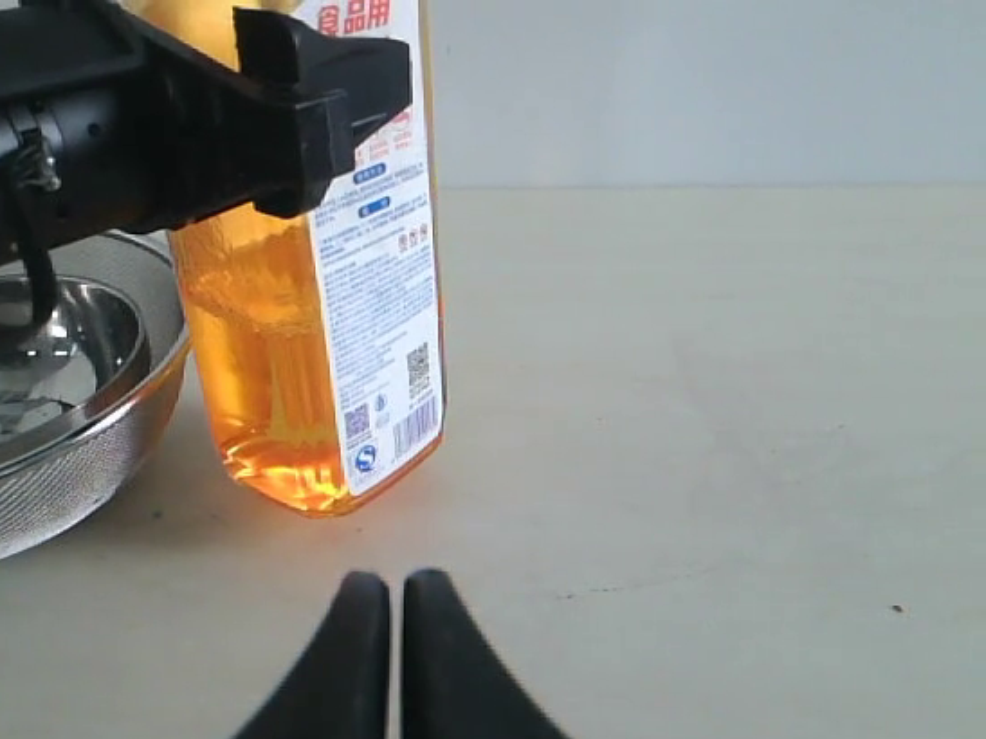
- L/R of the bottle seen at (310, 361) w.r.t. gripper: left
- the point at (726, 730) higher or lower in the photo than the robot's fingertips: lower
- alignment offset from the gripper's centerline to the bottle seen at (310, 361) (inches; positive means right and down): [-1.1, 0.8]
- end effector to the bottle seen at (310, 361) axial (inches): 7.1
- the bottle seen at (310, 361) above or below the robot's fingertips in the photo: above
